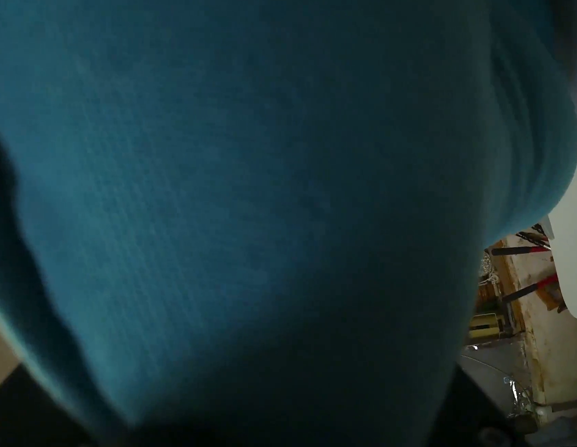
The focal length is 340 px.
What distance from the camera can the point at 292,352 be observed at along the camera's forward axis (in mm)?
55

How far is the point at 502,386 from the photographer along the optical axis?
144.5cm

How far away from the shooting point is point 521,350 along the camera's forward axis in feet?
4.784

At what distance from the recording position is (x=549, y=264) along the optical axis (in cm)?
136.1

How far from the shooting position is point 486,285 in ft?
5.598
